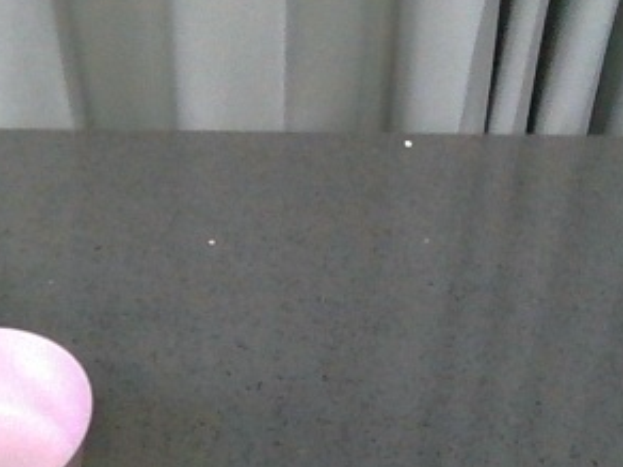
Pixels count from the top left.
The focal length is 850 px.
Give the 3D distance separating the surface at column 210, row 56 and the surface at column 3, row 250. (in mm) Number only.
229
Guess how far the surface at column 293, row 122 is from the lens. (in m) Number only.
0.700
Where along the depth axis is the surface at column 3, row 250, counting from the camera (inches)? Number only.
21.7
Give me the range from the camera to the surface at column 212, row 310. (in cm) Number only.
50.4
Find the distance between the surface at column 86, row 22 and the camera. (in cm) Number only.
68.4
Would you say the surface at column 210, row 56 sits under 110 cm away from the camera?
yep
